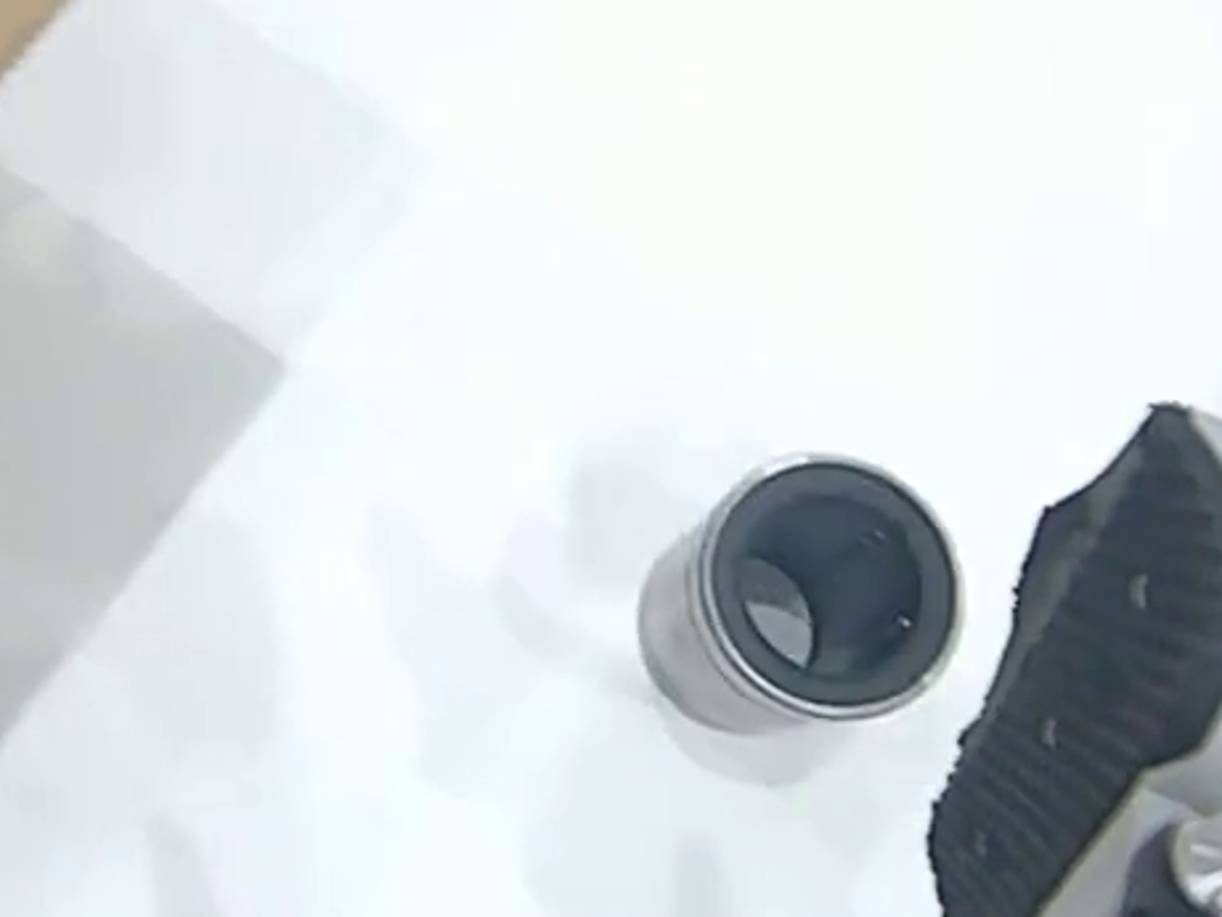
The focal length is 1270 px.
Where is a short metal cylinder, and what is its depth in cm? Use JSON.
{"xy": [817, 602], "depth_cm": 27.1}
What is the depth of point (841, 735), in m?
0.304
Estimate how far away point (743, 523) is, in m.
0.245
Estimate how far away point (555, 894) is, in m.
0.293
